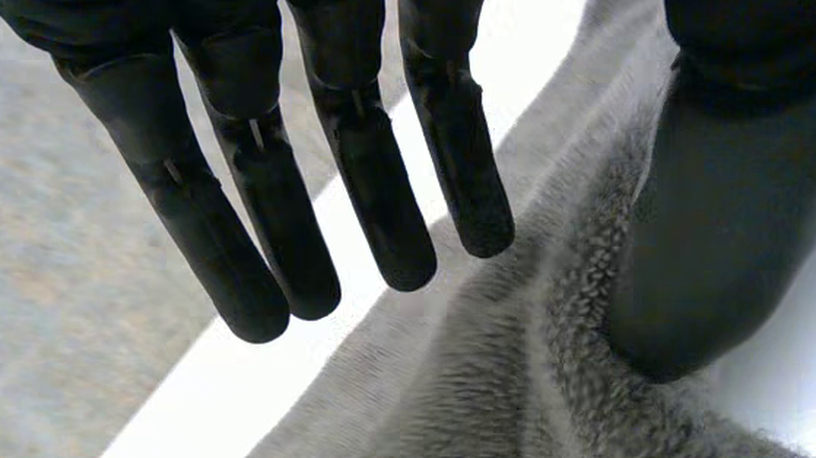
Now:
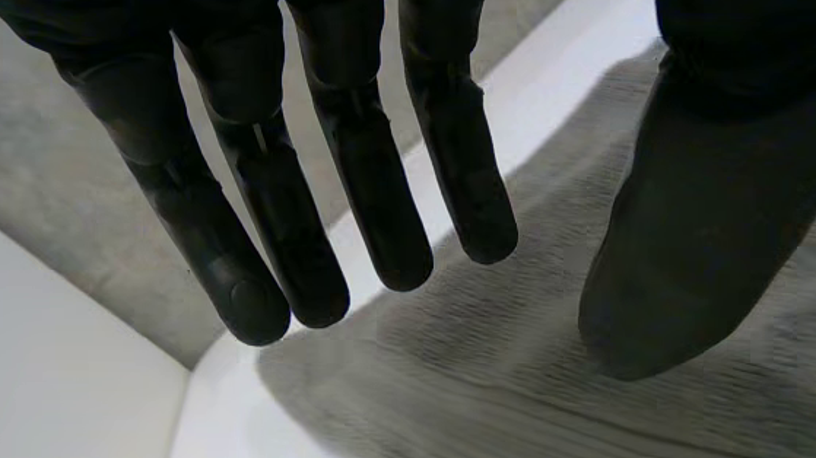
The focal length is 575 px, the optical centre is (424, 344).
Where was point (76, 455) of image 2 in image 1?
out of view
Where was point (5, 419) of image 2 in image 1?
out of view
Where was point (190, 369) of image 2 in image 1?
out of view
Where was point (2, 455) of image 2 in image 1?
out of view
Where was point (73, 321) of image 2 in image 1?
out of view
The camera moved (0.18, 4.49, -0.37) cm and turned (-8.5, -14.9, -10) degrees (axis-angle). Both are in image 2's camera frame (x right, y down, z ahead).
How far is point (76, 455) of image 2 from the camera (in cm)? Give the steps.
In image 1: out of view, so can't triangulate
Depth ≈ 44.0 cm
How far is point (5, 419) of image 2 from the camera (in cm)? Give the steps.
In image 1: out of view, so can't triangulate
Depth ≈ 41.4 cm
